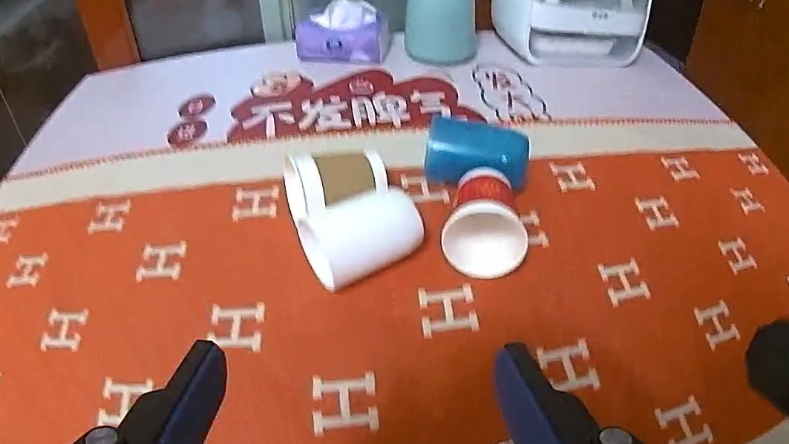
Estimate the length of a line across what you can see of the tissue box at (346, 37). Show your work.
Physical size ≈ 14.9 cm
Edge pixels: (295, 37), (390, 37)
Size in the image = 390 − 295 = 95 px
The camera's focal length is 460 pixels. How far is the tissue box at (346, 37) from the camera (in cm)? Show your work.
Distance = focal length × physical size ÷ size in the image = 460 × 14.9 ÷ 95 = 72.1 cm
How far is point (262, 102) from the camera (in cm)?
61.8
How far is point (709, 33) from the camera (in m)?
1.75
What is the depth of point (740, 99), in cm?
161.5
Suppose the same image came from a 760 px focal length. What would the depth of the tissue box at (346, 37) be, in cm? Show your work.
Distance = focal length × physical size ÷ size in the image = 760 × 14.9 ÷ 95 = 119.2 cm
